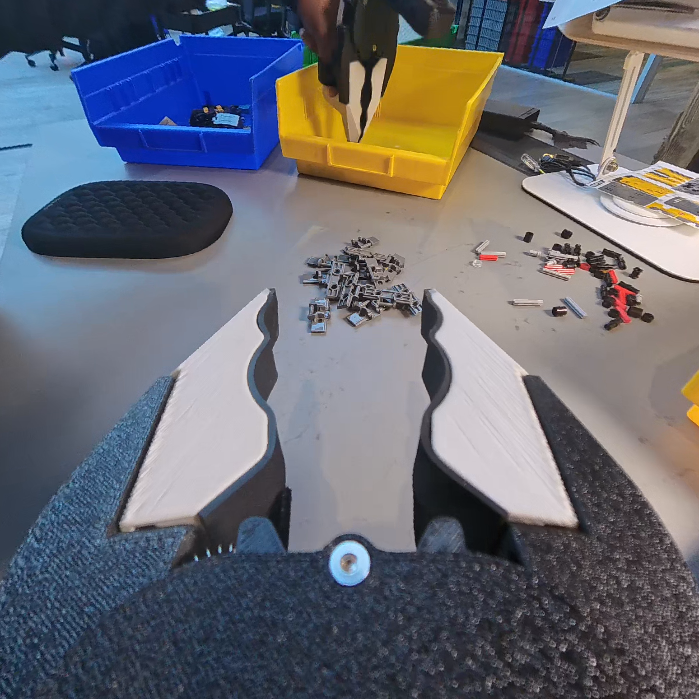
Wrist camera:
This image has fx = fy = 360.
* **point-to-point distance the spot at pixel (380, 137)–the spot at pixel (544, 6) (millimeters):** 4944
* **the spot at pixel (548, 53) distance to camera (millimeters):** 3738
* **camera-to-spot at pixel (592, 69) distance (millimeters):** 3781
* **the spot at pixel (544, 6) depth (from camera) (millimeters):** 3599
